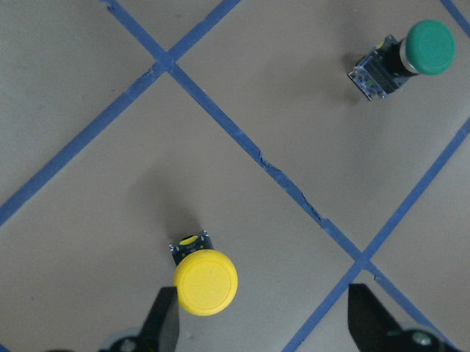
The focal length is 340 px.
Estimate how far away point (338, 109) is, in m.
0.300
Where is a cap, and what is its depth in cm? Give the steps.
Position in the image: (206, 279)
Edges: (197, 250), (215, 313)
Apparent size = √((215 − 197)² + (313 − 250)²) = 66 px
Real size ≈ 3.8 cm
Depth = focal length × real size / apparent size = 340 × 3.8 / 66 = 19.6 cm
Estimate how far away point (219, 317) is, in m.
0.278
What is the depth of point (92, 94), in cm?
26.0
